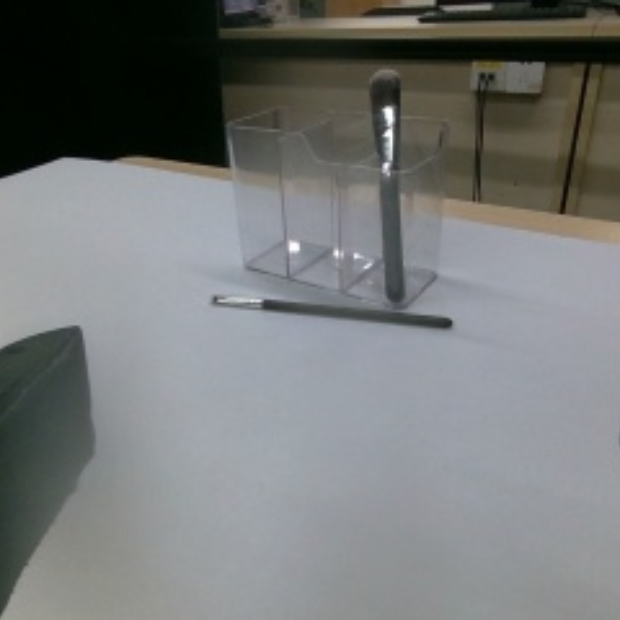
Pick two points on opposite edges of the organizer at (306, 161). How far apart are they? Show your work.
Actual size ≈ 13.3 cm
Opposite edges: (235, 198), (441, 215)
Size in the image = √((441 − 235)² + (215 − 198)²) = 207 px
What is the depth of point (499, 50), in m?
1.038
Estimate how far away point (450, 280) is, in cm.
36.8
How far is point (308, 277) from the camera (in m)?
0.366
